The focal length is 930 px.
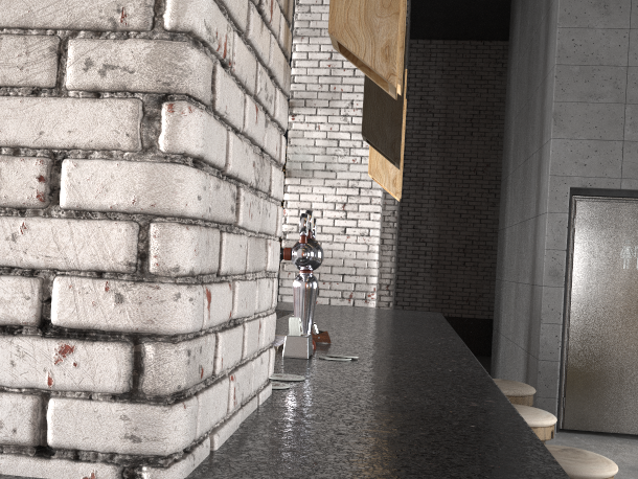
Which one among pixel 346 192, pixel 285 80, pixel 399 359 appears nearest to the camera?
pixel 285 80

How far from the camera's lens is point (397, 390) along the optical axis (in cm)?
197

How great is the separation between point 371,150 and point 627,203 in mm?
5024

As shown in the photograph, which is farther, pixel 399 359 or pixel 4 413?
pixel 399 359

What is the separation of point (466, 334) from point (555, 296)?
6938 mm

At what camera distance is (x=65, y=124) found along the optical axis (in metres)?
1.05

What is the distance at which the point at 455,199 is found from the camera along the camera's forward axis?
1491 centimetres

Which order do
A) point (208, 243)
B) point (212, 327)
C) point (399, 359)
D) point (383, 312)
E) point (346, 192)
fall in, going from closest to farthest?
point (208, 243), point (212, 327), point (399, 359), point (383, 312), point (346, 192)

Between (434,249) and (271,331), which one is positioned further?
(434,249)

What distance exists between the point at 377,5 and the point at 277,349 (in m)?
1.19

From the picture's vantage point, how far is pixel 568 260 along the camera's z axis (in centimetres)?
807

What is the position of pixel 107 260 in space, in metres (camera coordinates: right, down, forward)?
(-0.24, 0.02, 1.04)

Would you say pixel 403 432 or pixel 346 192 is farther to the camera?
pixel 346 192

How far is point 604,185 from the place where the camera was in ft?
26.0

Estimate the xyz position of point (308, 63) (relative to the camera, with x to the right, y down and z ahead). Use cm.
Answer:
(-10, -154, 815)

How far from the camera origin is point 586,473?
2.75 m

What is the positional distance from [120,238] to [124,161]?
0.29ft

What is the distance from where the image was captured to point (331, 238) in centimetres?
809

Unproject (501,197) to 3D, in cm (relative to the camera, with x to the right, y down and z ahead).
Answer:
(230, -53, 1189)

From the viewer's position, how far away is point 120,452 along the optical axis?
1029 millimetres

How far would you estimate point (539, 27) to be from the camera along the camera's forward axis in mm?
9191

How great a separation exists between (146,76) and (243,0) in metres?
0.31

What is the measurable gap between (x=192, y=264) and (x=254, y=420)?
490 millimetres
